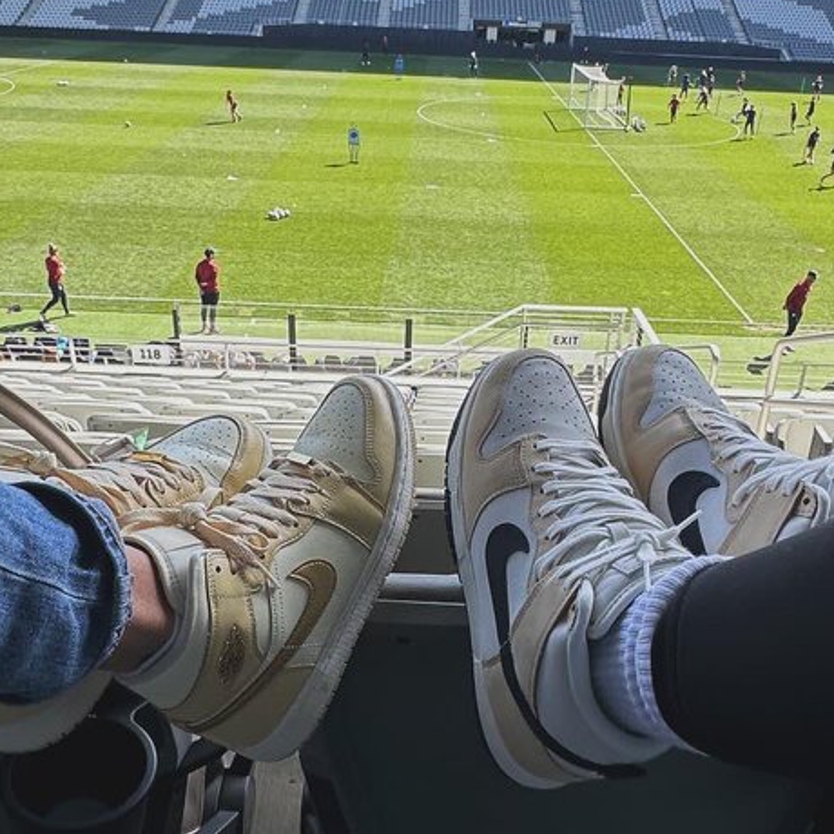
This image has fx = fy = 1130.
Taking depth into account, what's the distance between the white sock at (635, 657) and the tan and white sneaker at (546, 568)? Roughly is fine. -> About 111 millimetres.
